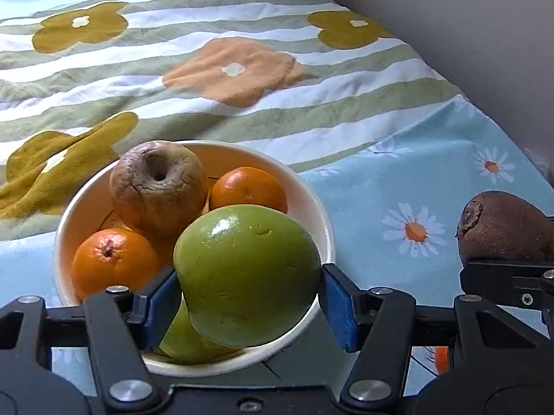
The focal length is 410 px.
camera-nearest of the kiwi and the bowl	kiwi
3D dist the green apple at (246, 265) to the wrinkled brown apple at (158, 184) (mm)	162
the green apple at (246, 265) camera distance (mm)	123
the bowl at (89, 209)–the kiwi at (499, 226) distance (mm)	276
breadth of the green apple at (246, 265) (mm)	47
